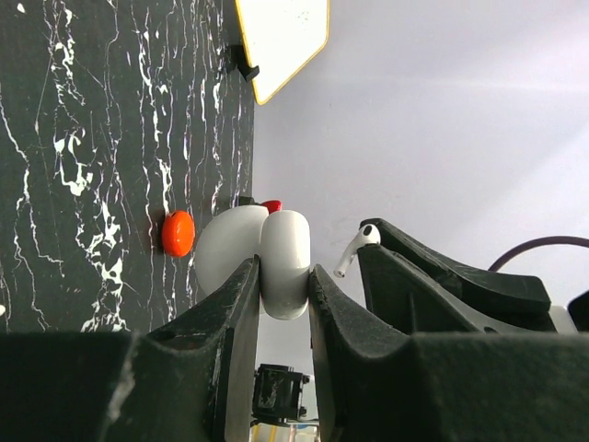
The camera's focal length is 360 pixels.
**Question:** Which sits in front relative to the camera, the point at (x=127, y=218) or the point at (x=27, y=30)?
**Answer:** the point at (x=27, y=30)

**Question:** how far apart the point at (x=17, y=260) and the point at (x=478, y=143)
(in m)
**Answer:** about 0.768 m

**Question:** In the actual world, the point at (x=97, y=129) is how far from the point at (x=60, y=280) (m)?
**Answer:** about 0.108 m

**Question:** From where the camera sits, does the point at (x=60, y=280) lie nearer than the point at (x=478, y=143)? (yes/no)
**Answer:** yes

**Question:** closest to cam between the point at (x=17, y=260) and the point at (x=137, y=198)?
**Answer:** the point at (x=17, y=260)

